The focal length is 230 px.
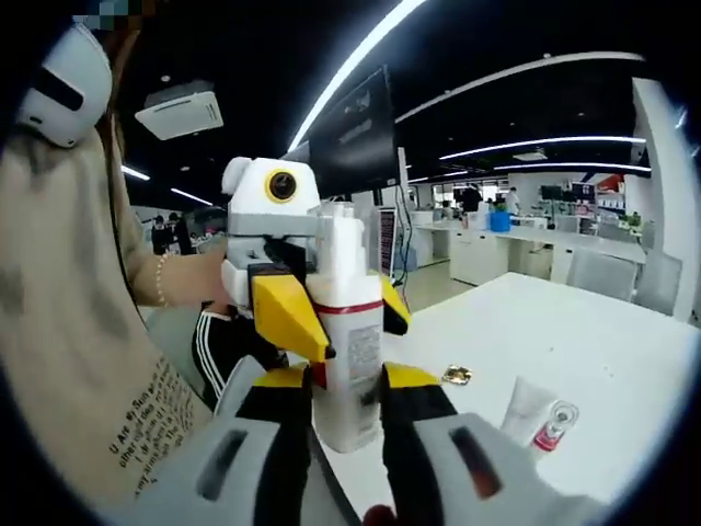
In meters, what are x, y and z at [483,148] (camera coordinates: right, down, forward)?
(3.003, -2.525, 4.010)

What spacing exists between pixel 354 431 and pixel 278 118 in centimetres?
366.5

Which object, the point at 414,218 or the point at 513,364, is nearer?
the point at 513,364

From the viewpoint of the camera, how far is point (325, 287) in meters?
0.09

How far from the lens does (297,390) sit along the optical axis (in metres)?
0.08

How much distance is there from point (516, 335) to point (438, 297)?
2.14 metres

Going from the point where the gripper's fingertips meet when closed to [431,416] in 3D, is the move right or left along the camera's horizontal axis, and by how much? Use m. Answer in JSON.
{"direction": "right", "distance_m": 0.017}

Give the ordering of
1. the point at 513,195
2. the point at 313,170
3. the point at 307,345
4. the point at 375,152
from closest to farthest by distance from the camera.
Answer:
the point at 307,345 < the point at 375,152 < the point at 313,170 < the point at 513,195

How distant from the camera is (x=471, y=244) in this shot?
2642mm

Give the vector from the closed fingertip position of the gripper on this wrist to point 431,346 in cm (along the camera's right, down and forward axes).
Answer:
(21.5, 17.5, 44.3)

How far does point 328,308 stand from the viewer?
0.282 ft

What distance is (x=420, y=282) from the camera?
3157 mm

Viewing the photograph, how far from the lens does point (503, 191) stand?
486.6 cm

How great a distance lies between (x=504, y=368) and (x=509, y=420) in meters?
0.30

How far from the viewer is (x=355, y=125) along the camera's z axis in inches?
24.59

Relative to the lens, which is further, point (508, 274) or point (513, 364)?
point (508, 274)

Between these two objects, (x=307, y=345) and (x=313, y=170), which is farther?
(x=313, y=170)

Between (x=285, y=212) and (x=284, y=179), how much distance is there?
0.03 meters

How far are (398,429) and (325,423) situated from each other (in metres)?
0.05

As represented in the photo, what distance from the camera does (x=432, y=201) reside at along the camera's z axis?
538.5 cm

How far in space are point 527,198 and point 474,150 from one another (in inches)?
71.56

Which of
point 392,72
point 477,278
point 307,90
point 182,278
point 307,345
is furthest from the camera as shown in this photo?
point 477,278

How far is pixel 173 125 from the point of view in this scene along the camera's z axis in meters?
1.80

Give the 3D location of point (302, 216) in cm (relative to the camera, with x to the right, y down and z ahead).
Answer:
(-3.8, -3.8, 18.6)

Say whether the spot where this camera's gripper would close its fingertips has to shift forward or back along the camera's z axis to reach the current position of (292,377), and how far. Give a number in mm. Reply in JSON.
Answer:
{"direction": "back", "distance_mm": 37}

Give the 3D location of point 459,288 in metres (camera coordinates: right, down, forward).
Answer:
(1.433, 0.341, 2.712)

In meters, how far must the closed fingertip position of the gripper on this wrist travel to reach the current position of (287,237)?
0.11
